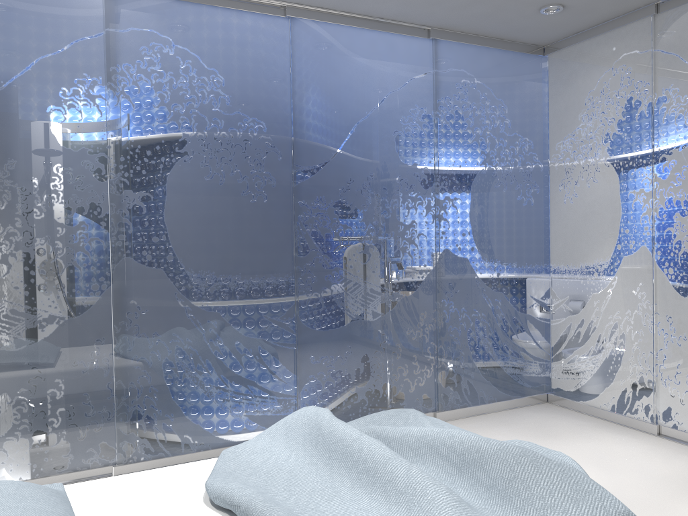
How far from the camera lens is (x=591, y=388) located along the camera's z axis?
4.27m

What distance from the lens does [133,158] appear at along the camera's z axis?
3.30m

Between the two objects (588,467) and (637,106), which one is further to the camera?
(637,106)

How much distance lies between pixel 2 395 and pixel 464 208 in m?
3.07

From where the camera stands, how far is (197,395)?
3476 millimetres

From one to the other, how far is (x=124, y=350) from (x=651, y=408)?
10.8 feet

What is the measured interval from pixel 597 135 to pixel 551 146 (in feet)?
1.38

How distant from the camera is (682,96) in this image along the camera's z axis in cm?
362

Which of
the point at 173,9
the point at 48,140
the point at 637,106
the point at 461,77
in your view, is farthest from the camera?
the point at 461,77

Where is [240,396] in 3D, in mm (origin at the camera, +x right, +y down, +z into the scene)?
(-622, 833, 3593)

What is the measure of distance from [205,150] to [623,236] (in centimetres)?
277

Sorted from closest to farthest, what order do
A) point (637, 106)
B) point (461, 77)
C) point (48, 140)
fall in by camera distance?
1. point (48, 140)
2. point (637, 106)
3. point (461, 77)

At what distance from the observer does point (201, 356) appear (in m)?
3.48

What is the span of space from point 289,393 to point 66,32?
2.41m

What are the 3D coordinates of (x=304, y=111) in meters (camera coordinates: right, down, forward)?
(-0.25, -0.91, 3.72)

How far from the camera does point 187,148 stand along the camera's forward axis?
11.2 feet

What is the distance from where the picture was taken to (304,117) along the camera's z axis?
147 inches

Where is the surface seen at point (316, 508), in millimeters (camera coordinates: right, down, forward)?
(-86, 776, 1843)

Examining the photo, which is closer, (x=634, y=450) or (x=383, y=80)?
(x=634, y=450)

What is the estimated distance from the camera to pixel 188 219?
135 inches

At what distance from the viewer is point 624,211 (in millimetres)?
3984

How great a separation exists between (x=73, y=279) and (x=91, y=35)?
4.34 ft

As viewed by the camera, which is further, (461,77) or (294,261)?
(461,77)
